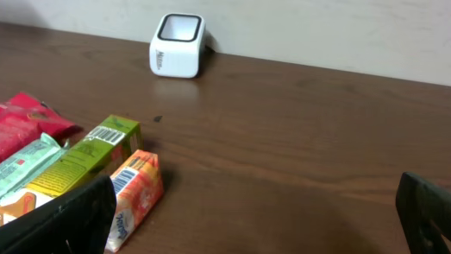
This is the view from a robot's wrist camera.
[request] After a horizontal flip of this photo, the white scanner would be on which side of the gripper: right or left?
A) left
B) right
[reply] B) right
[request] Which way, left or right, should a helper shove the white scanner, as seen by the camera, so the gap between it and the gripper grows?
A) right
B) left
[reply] B) left
